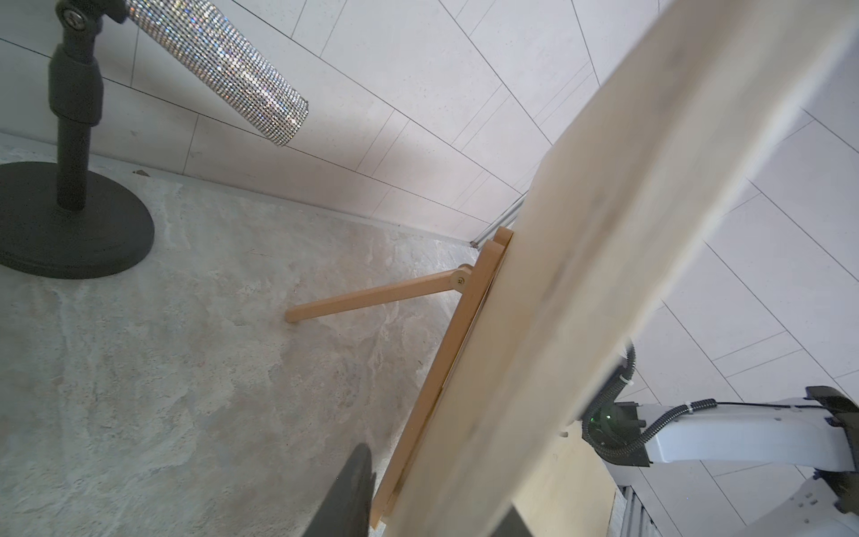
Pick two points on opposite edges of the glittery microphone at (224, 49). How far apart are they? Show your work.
Actual span ≈ 3.7 cm
Endpoints: (200, 78), (239, 33)
Apparent span = √((239 − 200)² + (78 − 33)²) = 60 px
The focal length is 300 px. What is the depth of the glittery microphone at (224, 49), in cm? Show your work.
Distance = focal length × actual span ÷ apparent span = 300 × 3.7 ÷ 60 = 18.5 cm
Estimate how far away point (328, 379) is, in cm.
34.9
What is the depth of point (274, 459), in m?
0.270
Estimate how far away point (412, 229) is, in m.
0.691
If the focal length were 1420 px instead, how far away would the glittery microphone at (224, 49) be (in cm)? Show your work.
Distance = focal length × actual span ÷ apparent span = 1420 × 3.7 ÷ 60 = 87.6 cm
